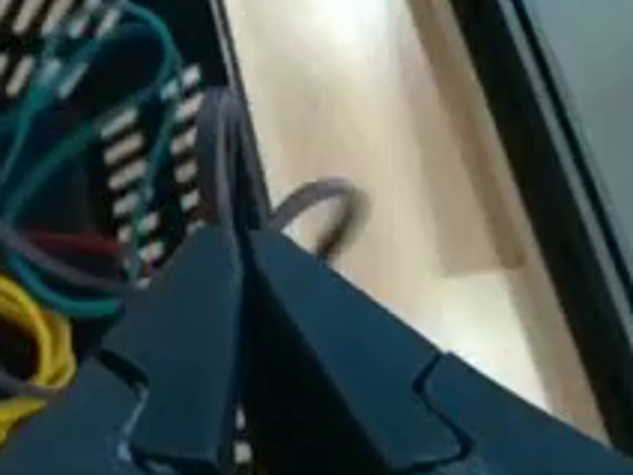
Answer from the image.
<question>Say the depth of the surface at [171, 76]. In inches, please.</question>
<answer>That's 8.7 in.</answer>
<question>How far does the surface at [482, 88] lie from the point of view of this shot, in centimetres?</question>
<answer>Estimated at 35.5 cm.</answer>
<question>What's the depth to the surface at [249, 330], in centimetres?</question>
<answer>Around 9.3 cm.</answer>
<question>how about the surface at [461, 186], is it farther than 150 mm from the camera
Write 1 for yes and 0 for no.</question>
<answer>1</answer>
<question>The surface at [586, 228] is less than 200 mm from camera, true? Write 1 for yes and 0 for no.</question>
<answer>0</answer>
